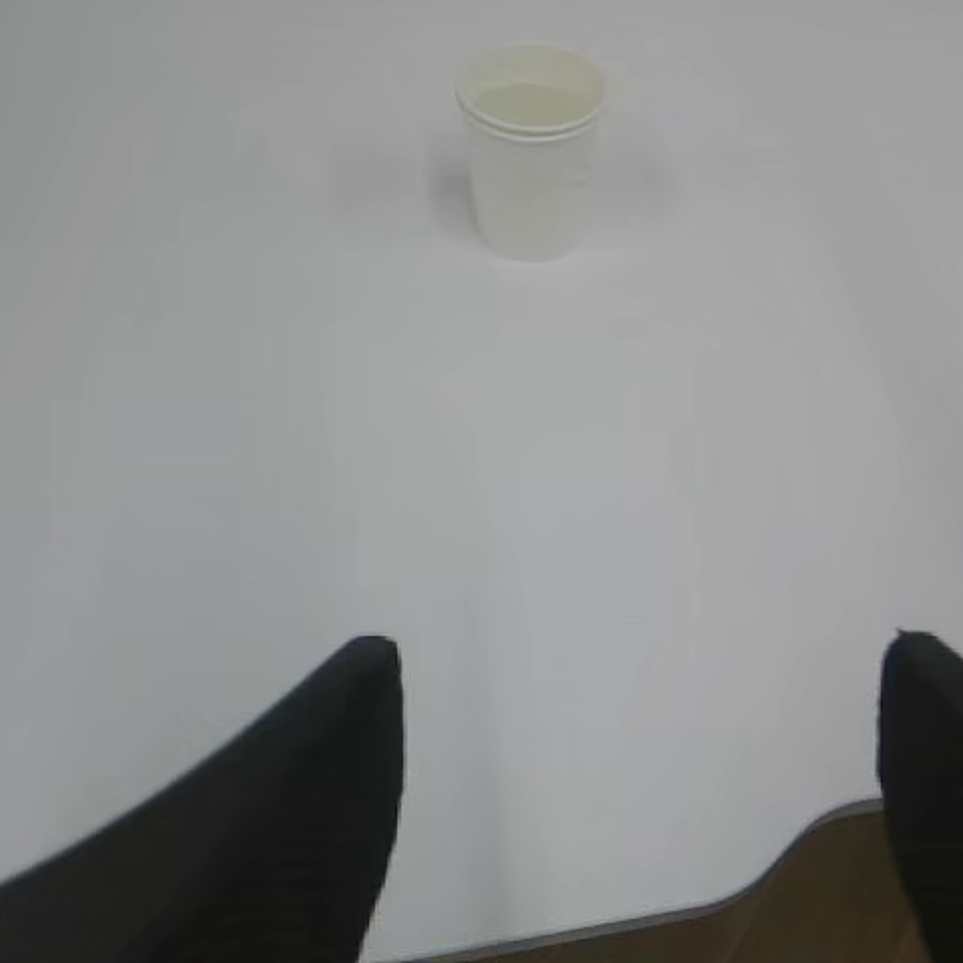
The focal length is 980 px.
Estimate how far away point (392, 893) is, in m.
0.327
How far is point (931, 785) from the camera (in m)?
0.100
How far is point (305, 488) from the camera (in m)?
0.420
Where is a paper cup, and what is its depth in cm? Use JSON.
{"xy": [530, 151], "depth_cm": 47.4}
